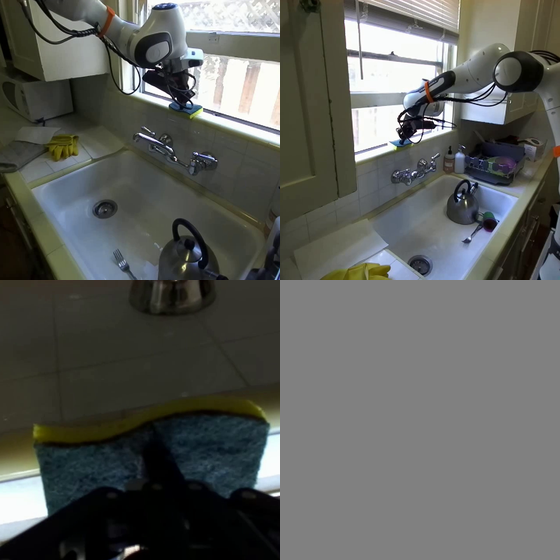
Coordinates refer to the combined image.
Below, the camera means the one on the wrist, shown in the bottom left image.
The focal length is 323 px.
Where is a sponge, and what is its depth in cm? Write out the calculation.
Position in the image: (85, 469)
Edge pixels: (39, 465), (267, 440)
Size in the image = √((267 - 39)² + (465 - 440)²) = 229 px
Physical size ≈ 11.3 cm
Depth = focal length × physical size / size in the image = 323 × 11.3 / 229 = 15.9 cm
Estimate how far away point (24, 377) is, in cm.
21.7
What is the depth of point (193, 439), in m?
0.159
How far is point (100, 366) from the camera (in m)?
0.215
